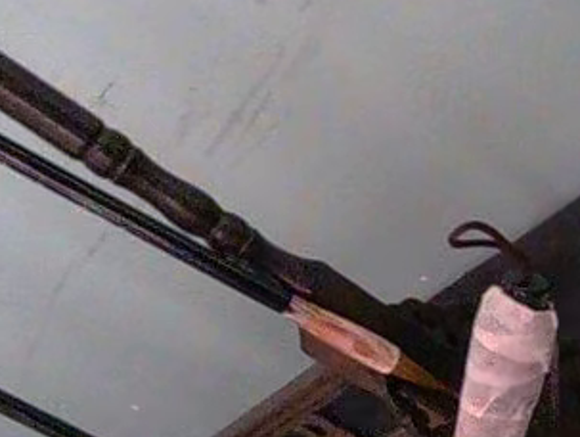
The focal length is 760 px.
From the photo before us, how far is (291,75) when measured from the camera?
37.9 cm

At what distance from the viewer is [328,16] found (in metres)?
0.35

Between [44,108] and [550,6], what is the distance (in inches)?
8.61

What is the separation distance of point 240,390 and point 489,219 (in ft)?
0.86

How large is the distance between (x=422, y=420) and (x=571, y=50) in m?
0.19

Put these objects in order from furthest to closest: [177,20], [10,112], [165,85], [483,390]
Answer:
[165,85]
[177,20]
[10,112]
[483,390]

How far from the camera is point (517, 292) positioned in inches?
5.10

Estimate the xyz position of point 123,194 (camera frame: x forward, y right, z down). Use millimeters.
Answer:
(457, -94, -13)

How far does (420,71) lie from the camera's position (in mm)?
359

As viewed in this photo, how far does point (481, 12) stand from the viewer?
0.33m

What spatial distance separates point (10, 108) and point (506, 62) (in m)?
0.22

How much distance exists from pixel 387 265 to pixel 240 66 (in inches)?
5.90

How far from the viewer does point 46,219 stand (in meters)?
0.50

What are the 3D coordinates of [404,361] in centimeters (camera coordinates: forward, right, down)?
(23.0, 3.6, 4.4)

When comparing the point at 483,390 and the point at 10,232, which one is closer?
the point at 483,390

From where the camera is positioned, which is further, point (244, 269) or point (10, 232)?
point (10, 232)

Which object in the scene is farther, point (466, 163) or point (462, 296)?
point (462, 296)

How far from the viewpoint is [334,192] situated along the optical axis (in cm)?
42.4

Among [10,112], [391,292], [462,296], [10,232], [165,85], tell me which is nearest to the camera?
[10,112]

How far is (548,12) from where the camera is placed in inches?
12.72

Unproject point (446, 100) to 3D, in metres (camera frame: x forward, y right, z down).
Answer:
(0.366, 0.078, -0.058)

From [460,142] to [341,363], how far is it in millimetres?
180

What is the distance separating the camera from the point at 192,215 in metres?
0.22
